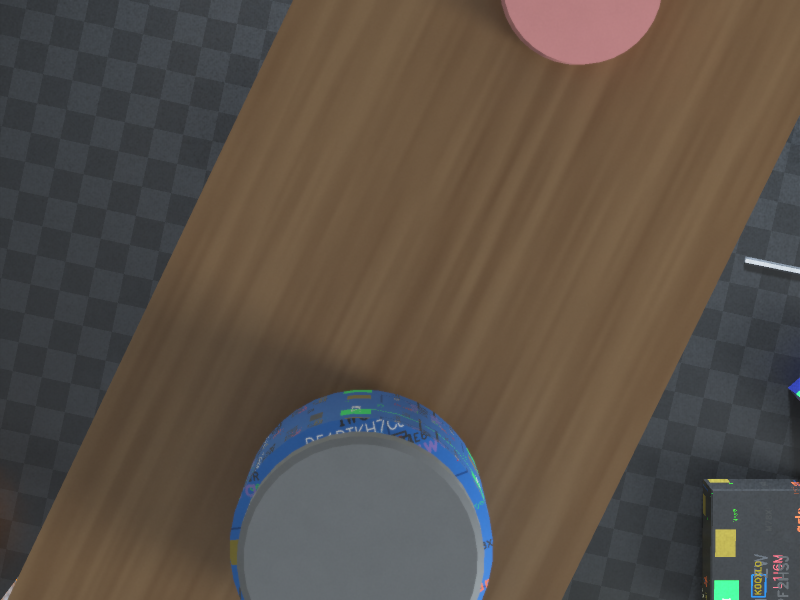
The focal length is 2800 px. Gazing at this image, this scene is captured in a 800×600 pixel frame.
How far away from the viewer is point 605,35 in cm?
84.3

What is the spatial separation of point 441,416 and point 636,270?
0.076 metres

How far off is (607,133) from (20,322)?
0.603 metres

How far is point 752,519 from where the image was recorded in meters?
1.385

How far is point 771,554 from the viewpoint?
138.6cm

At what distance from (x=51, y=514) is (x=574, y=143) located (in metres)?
0.201

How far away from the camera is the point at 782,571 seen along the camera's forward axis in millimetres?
1387

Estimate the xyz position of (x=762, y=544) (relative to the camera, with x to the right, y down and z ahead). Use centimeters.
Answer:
(17.9, 12.1, 138.6)

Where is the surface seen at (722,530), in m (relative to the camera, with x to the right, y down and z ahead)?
(0.159, 0.114, 1.385)

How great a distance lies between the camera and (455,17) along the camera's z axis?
34.17 inches

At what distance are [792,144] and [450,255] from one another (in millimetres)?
568

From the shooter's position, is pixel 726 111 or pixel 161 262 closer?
pixel 726 111

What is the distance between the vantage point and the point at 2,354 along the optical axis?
1.415 m

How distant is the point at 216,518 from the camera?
34.63 inches

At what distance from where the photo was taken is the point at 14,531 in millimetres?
1422

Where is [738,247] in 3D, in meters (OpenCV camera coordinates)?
(0.171, -0.026, 1.412)

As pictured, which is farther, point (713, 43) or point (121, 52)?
point (121, 52)

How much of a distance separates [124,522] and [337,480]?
12.4 centimetres

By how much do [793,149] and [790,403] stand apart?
0.128 m

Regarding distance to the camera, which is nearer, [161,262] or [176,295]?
[176,295]

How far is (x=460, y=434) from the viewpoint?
878 mm
